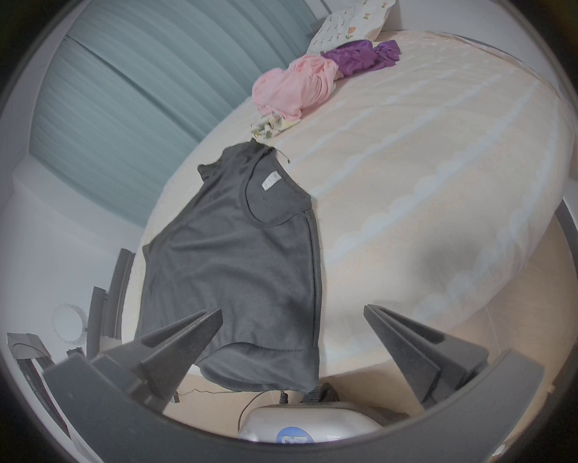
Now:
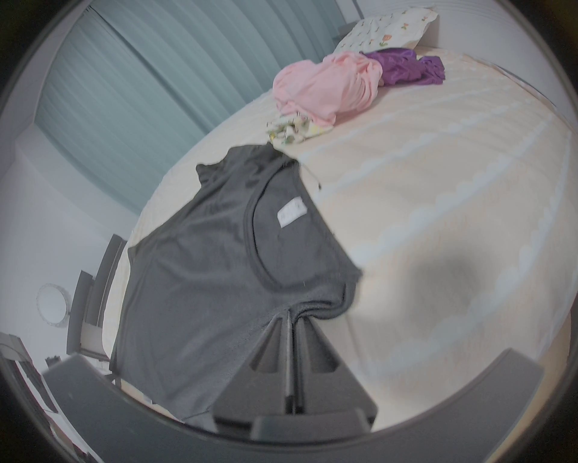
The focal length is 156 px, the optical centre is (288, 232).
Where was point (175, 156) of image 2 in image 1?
[172, 167]
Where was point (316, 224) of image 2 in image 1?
[287, 183]
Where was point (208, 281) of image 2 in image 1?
[217, 241]
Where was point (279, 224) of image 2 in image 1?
[263, 189]
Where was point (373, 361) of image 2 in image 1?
[326, 252]
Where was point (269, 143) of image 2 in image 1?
[253, 139]
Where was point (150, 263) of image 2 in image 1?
[165, 253]
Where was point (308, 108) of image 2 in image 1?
[279, 108]
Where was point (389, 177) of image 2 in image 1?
[334, 145]
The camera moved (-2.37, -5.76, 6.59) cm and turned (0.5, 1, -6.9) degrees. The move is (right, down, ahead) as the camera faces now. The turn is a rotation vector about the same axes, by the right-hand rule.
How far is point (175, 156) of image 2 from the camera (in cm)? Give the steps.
Same point in image 1: (172, 167)
Lens distortion: too large to triangulate
Depth by eye ~ 136.3 cm
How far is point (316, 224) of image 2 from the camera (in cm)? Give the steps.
Same point in image 1: (287, 183)
Lens distortion: small
With the camera's turn undone = (287, 183) rotated by (-0.5, -1, 6.9) degrees = (290, 185)
Disparity in y = 185 - 224 = -39 px
Pixels from centre = 185 - 232 = -47 px
Depth = (focal length * move down - pixels from centre * move ahead) / disparity = (156 * (-5.76) - (-47) * 6.59) / (-39) = (-898.56 - (-309.73)) / (-39) = -588.83 / (-39) = 15.1 cm
